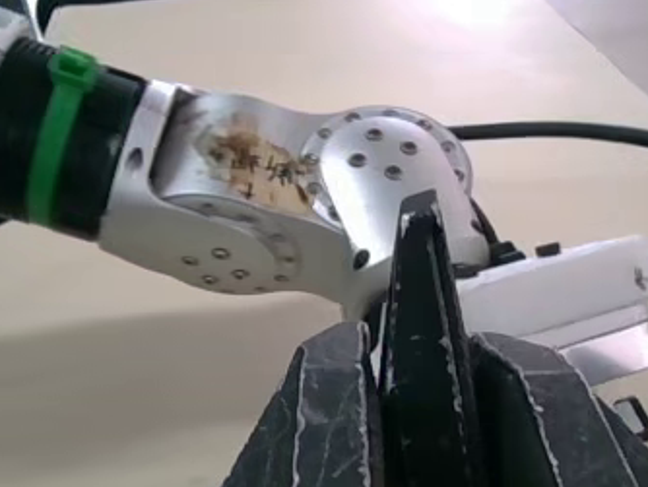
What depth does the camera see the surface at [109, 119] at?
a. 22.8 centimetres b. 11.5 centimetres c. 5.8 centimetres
a. 22.8 centimetres

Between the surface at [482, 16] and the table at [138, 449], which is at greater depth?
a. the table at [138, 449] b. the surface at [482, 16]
b. the surface at [482, 16]

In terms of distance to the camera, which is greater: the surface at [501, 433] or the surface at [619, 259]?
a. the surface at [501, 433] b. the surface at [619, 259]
b. the surface at [619, 259]

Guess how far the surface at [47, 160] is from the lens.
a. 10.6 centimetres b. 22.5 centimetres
b. 22.5 centimetres

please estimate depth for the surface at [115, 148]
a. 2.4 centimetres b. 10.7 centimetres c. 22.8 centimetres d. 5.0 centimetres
c. 22.8 centimetres

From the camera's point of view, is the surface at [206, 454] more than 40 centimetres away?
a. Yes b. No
b. No

